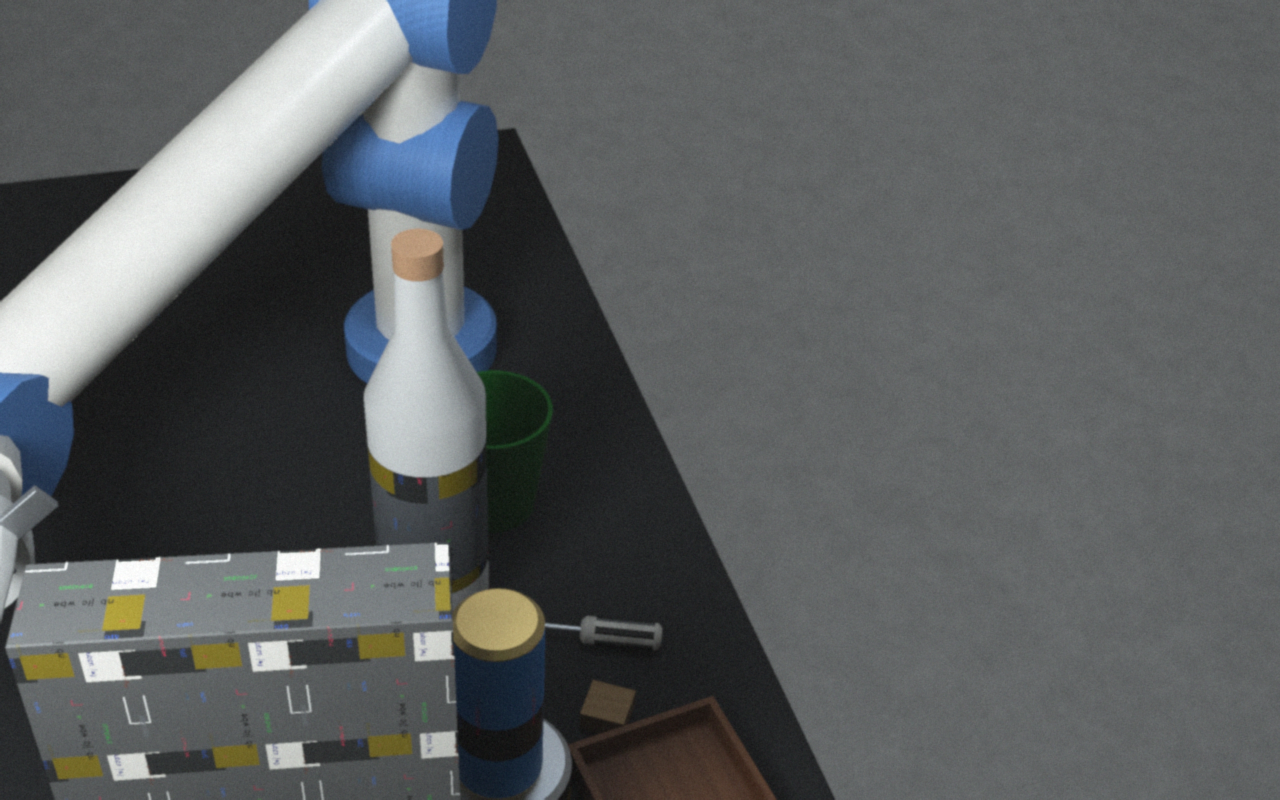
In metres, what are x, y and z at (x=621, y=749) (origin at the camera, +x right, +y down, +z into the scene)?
(-0.012, 0.226, 0.980)

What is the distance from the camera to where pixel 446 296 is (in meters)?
1.219

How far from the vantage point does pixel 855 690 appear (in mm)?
2045

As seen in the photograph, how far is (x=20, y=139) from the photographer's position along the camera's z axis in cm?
300.6

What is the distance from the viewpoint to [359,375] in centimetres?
125.1

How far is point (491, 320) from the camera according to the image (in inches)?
50.01

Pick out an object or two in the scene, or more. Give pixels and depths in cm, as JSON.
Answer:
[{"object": "block", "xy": [606, 707], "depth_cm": 99.0}, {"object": "bottle", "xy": [428, 424], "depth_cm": 92.8}]

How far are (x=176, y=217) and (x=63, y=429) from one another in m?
0.154

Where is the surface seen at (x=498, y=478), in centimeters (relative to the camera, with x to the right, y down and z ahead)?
(-10.1, 5.6, 108.3)

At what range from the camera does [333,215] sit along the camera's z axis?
4.728 ft

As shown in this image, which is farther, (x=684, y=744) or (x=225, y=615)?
(x=684, y=744)

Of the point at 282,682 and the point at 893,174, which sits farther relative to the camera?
the point at 893,174

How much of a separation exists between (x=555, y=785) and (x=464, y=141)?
1.561ft

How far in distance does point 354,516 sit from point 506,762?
1.024 ft

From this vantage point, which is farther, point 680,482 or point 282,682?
point 680,482

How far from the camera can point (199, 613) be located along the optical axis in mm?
683

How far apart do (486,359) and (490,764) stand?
452 mm

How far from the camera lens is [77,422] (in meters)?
1.198
